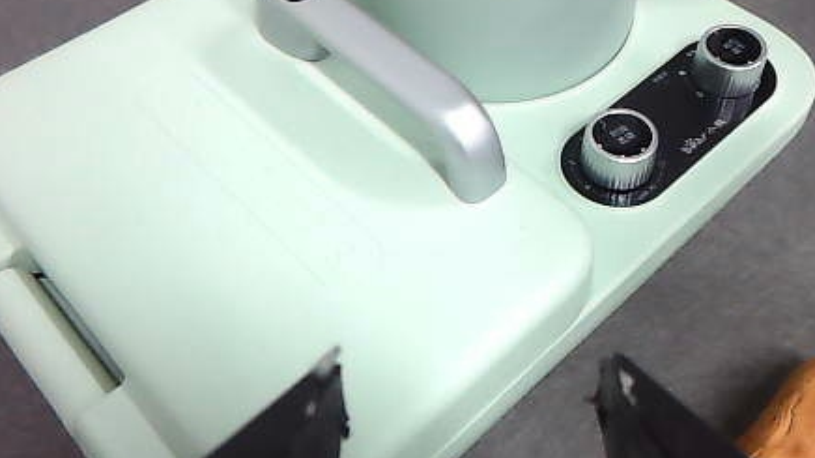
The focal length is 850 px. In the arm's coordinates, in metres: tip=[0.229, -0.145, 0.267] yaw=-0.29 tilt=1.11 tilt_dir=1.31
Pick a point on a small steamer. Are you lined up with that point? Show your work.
Small steamer: pixel (507, 15)
Spot straight below the gripper: below the image
Offset right in the image ≈ 0.007 m
Offset up in the image ≈ 0.245 m
Image right, in the arm's axes = (cos(yaw), sin(yaw)) = (cos(-0.29), sin(-0.29)) = (0.958, -0.286)
Image up, in the arm's axes = (-sin(yaw), cos(yaw)) = (0.286, 0.958)
Move = offset right × image right + offset up × image up = 0.007 × (0.958, -0.286) + 0.245 × (0.286, 0.958) = (0.077, 0.233) m
Goal = tip + move = (0.229, -0.145) + (0.077, 0.233) = (0.306, 0.088) m
Length of the move = √(0.077² + 0.233²) = 0.245 m
Lined up (within 0.02 m)? 0.245 ≥ 0.02, so no
